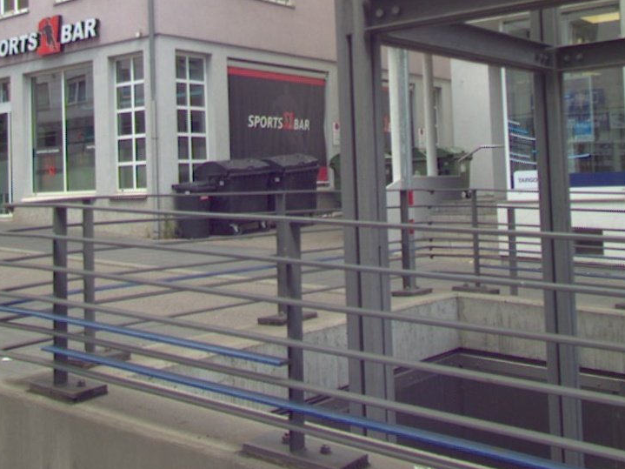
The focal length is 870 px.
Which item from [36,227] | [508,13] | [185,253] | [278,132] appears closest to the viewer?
[508,13]

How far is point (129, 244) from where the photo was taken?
15702mm

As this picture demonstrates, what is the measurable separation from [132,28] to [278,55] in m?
3.93

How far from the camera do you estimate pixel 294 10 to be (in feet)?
65.3

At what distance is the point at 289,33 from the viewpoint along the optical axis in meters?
19.7

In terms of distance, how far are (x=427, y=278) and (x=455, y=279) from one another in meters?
0.36

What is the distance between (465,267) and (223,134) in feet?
24.5

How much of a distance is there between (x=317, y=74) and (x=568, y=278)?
35.6 ft

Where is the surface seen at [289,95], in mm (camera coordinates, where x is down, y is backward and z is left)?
(-3126, -19976, 548)

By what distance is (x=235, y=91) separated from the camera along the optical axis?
18402mm

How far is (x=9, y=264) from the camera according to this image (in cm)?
1232

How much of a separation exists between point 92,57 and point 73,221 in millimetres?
3397

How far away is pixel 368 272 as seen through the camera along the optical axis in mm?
11691

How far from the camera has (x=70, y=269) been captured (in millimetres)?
12057

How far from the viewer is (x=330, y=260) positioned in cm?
1275

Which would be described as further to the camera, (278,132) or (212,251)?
(278,132)

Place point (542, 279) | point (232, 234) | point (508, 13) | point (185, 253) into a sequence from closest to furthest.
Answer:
1. point (542, 279)
2. point (508, 13)
3. point (185, 253)
4. point (232, 234)

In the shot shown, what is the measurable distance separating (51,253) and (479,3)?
12174mm

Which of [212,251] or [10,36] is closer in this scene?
[212,251]

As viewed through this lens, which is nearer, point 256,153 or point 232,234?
point 232,234

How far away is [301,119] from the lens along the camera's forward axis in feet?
66.9

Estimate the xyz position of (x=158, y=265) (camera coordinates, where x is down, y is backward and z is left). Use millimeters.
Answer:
(437, -12352, 2209)

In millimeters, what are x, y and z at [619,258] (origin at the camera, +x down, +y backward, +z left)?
(114, -4991, -1659)
